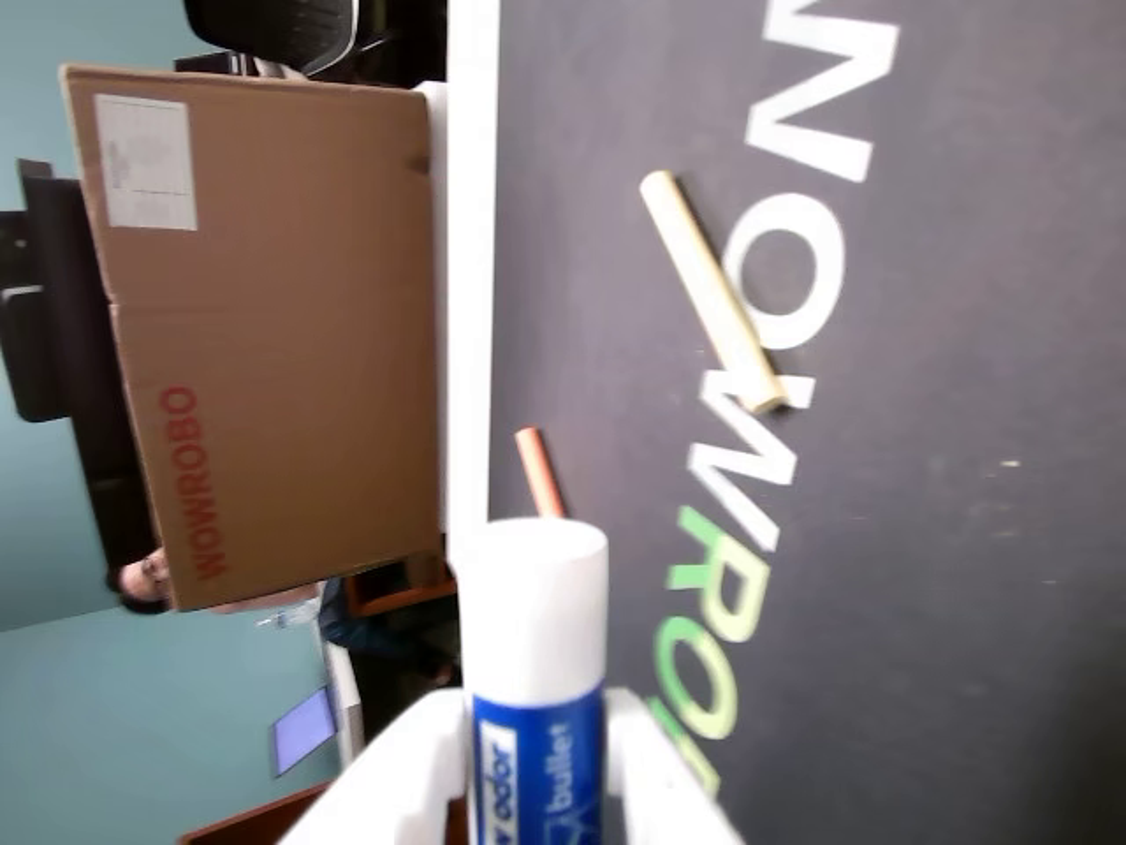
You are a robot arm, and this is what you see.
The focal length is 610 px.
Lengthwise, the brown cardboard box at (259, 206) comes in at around 39 cm.
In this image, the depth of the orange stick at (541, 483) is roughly 29 cm.
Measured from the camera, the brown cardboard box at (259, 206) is 43 cm away.
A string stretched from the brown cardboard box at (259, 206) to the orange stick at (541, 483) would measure 31 cm.
